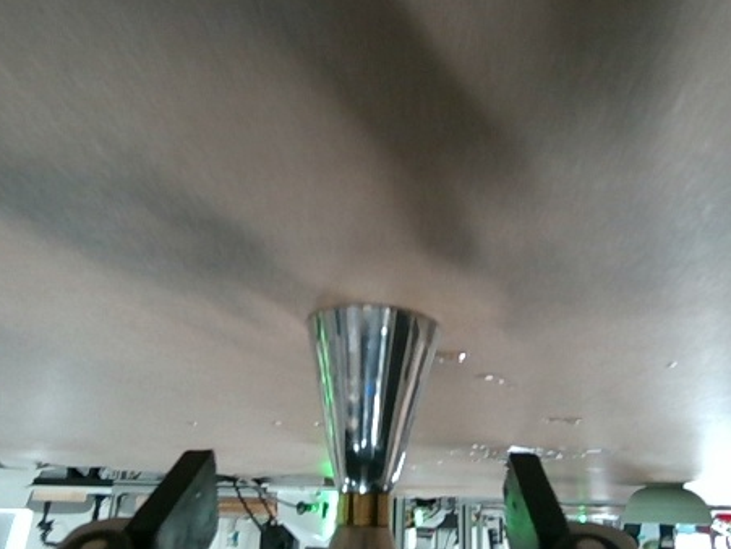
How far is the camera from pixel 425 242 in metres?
0.132

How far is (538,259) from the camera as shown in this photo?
0.451ft

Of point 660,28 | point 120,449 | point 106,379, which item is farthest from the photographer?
point 120,449

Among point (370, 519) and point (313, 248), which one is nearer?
point (313, 248)

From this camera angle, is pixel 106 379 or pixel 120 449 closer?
pixel 106 379

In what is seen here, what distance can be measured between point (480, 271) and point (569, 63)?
0.073 metres

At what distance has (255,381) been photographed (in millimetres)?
282

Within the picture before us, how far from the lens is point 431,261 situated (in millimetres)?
142

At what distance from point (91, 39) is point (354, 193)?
0.050 meters

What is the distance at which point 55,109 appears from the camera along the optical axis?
9.2 cm

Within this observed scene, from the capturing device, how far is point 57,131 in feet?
0.320

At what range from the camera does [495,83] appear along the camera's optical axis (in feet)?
0.269

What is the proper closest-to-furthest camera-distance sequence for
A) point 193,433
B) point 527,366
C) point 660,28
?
point 660,28, point 527,366, point 193,433

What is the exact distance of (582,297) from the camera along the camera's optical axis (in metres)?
0.160

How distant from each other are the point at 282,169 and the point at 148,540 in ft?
0.244

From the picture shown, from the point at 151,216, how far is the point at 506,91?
7.6 centimetres

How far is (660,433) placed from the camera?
39.4 centimetres

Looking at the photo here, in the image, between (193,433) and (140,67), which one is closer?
(140,67)

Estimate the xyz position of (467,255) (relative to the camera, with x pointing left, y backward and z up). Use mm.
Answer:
(-22, -136, 4)

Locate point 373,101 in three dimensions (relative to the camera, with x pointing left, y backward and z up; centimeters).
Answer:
(-0.1, -8.7, 2.4)

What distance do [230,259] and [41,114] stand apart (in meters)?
0.059

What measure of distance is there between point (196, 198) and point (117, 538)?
6.4 centimetres

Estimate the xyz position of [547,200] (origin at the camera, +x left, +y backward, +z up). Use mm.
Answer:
(-33, -111, 13)
